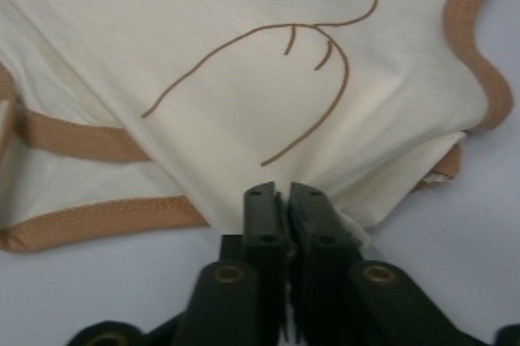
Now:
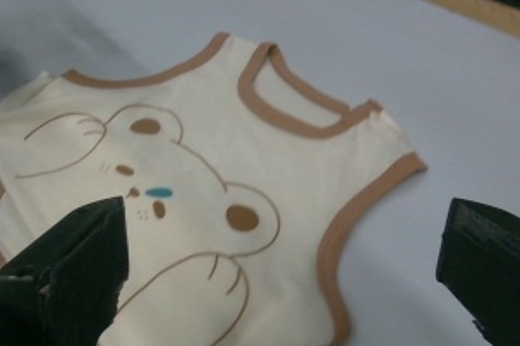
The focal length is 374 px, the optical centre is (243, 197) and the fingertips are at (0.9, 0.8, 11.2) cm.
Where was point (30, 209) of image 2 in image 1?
out of view
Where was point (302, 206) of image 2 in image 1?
out of view
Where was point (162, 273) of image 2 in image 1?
[216, 51]
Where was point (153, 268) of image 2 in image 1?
[203, 46]
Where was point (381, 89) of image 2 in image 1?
out of view
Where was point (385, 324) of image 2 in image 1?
out of view
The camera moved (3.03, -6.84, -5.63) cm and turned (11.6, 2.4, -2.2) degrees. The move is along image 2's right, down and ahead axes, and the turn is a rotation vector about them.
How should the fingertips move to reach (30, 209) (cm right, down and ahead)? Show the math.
Match in image 1: out of view, so can't triangulate
Estimated depth ≈ 23.5 cm
Right of the camera ≈ -13.6 cm
Down from the camera ≈ 0.8 cm
From the fingertips = (right, down, depth) - fingertips = (-13.6, 0.8, 23.5) - (0.9, 0.8, 11.2) = (-14.5, 0.0, 12.3) cm
Would the fingertips close on that exact spot? no
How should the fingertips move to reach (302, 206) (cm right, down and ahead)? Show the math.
Match in image 1: out of view, so can't triangulate
Estimated depth ≈ 23.1 cm
Right of the camera = (x - centre x) · depth / focal length = (302 - 243) · 23.1 / 374 = 3.6 cm
Down from the camera = (y - centre y) · depth / focal length = (206 - 197) · 23.1 / 374 = 0.6 cm
From the fingertips = (right, down, depth) - fingertips = (3.6, 0.6, 23.1) - (0.9, 0.8, 11.2) = (2.7, -0.2, 11.9) cm
Would the fingertips close on that exact spot? no
